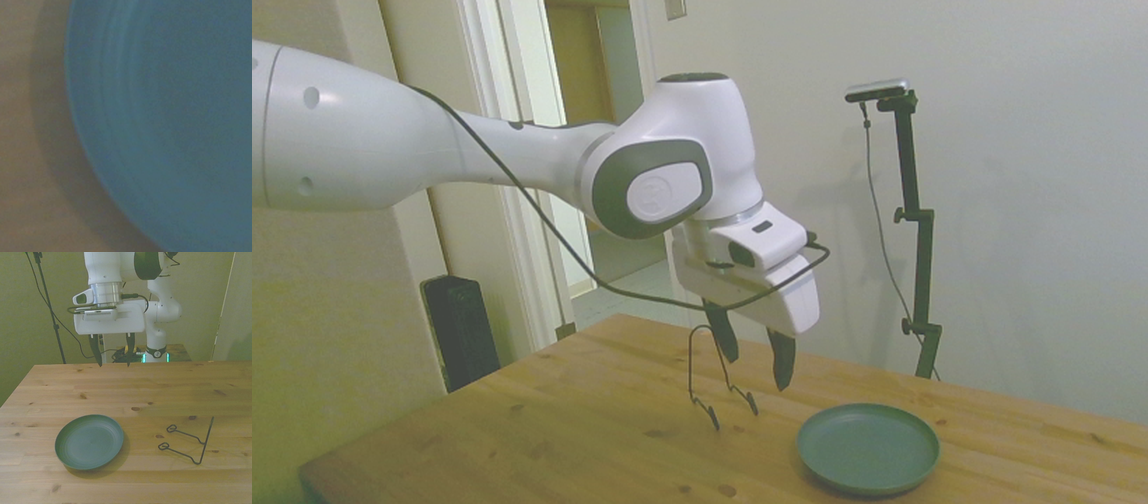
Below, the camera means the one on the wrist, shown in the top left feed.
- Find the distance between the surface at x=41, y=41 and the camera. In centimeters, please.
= 36.4
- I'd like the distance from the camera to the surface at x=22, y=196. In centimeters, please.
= 34.6
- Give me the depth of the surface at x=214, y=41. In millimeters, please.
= 355
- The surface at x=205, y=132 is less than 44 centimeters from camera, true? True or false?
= True
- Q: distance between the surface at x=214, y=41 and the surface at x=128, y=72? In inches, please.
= 1.6
